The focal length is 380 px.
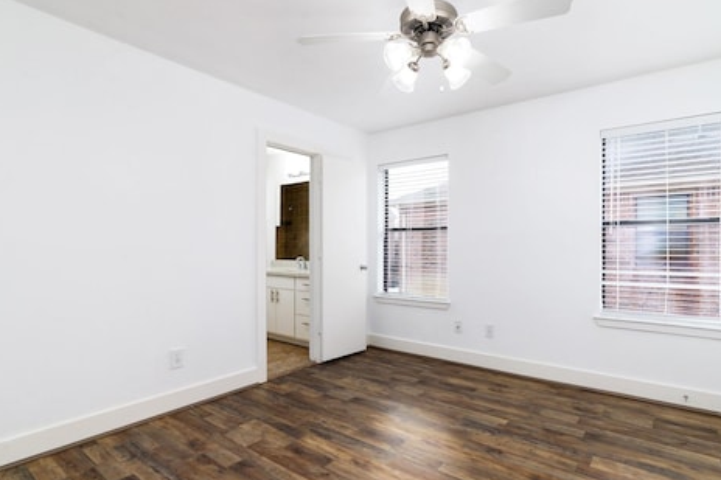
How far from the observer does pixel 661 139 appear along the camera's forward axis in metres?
2.86

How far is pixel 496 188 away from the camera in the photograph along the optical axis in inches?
144

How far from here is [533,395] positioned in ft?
9.66

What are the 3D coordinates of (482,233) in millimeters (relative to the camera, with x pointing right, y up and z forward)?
(1227, 56, 3727)

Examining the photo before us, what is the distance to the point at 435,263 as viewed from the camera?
164 inches

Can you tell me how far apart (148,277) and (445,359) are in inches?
111

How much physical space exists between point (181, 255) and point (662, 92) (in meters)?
3.88

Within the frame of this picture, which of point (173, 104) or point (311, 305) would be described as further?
point (311, 305)

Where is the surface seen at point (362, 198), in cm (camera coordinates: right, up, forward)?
(5, 47, 443)

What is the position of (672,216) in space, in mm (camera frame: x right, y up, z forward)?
(2412, 177, 2780)

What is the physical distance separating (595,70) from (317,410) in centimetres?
331

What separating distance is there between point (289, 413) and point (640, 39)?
348 centimetres

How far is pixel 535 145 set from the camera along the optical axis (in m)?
3.41

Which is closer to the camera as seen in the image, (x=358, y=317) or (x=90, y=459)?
(x=90, y=459)

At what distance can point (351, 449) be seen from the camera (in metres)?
2.23

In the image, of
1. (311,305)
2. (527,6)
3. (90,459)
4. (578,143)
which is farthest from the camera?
(311,305)

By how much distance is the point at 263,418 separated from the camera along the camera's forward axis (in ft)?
8.84

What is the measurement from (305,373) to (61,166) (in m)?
2.44

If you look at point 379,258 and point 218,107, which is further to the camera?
point 379,258

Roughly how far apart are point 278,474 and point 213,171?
7.38 ft

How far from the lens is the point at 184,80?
9.90 ft

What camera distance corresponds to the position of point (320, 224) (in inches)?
159

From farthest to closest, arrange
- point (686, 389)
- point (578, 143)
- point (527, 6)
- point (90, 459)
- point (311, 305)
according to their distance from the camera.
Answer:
1. point (311, 305)
2. point (578, 143)
3. point (686, 389)
4. point (90, 459)
5. point (527, 6)
